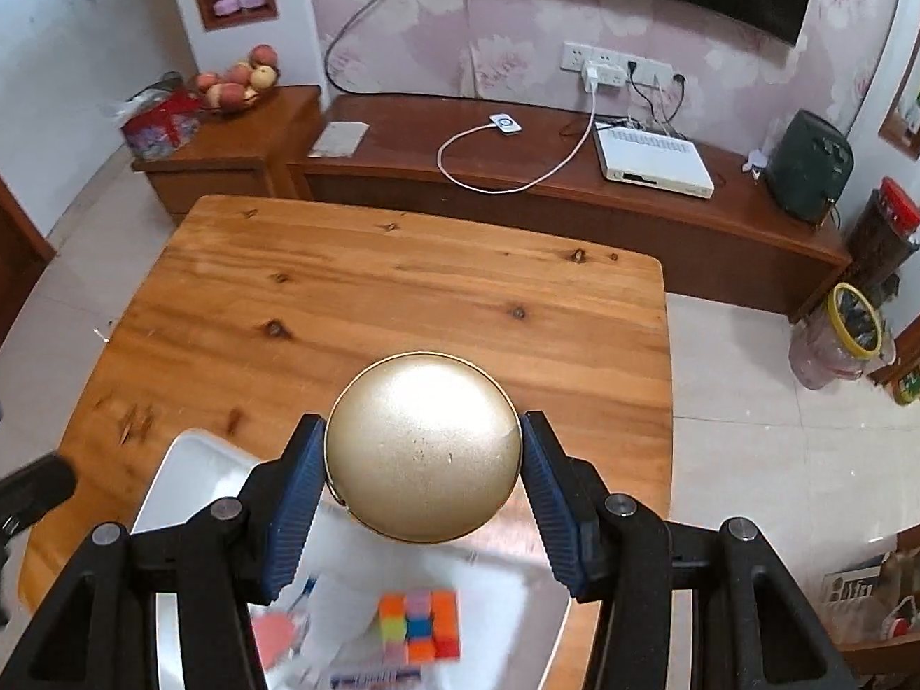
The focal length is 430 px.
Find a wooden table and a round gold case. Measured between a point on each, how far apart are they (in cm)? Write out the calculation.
Wooden table: pixel (391, 293), depth: about 45.4 cm
Round gold case: pixel (423, 448), depth: about 10.4 cm
Offset in the image plane: about 6.3 cm
Depth offset = 45.4 - 10.4 = 35.0 cm
Distance = sqrt(offset in the image plane^2 + depth offset^2) = sqrt(6.3^2 + 35.0^2) = 35.6 cm
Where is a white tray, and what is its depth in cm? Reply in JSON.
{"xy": [187, 465], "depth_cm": 29.4}
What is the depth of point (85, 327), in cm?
123.3
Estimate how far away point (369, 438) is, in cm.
10.4
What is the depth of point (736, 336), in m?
1.104
